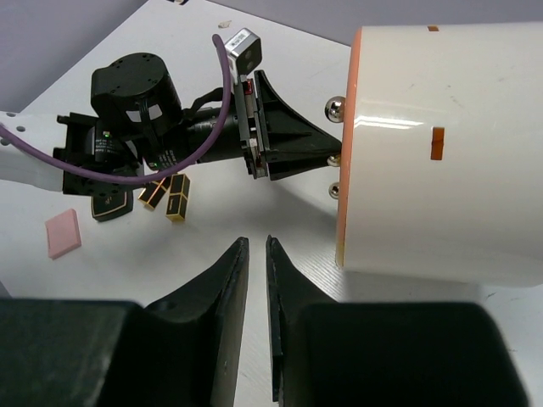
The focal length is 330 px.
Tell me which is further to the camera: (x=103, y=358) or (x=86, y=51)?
(x=86, y=51)

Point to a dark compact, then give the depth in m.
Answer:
[111, 206], 0.538 m

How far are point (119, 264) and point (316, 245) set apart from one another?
301 millimetres

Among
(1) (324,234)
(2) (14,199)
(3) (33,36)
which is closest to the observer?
(1) (324,234)

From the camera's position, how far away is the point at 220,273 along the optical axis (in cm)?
10.1

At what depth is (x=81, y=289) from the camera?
501mm

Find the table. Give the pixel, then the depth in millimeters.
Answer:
(280, 213), 492 millimeters

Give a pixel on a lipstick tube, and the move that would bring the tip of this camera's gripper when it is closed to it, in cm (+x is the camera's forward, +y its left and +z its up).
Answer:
(176,197), offset (36.5, 14.1, 3.3)

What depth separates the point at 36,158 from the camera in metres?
0.308

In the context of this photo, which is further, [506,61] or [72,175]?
[72,175]

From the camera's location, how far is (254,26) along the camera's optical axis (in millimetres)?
696

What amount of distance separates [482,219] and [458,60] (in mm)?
113

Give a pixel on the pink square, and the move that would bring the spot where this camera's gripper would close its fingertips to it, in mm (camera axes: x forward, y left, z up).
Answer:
(64, 233), offset (396, 338, -25)

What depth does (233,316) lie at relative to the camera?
0.327 ft

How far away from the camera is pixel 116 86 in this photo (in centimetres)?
28.5

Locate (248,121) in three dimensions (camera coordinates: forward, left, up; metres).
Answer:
(0.327, 0.023, 0.085)

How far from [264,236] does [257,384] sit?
0.190m

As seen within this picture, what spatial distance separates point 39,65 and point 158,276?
62.4 cm

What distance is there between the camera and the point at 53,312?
1.30 inches

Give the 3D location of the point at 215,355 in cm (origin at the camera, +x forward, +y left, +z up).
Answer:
(6.7, 1.2, -3.0)

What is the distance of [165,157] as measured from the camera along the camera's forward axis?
0.349m
